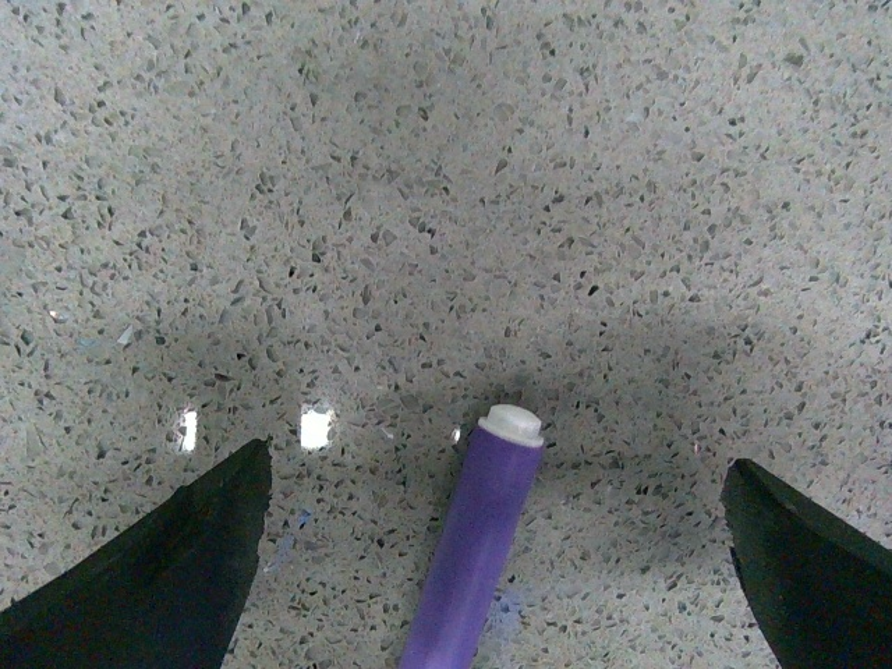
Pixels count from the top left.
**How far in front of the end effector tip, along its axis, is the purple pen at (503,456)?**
1.1 cm.

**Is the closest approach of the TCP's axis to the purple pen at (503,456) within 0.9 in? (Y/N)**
Y.

